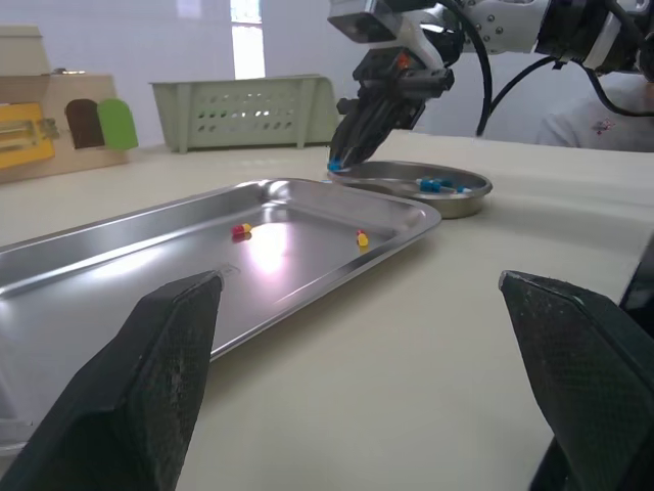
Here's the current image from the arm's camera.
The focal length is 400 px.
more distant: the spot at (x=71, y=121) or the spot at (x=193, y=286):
the spot at (x=71, y=121)
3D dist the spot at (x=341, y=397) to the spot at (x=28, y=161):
24.5 inches
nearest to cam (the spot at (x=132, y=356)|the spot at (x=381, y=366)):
the spot at (x=132, y=356)
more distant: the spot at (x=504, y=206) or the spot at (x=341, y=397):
the spot at (x=504, y=206)
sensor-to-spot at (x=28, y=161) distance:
22.3 inches
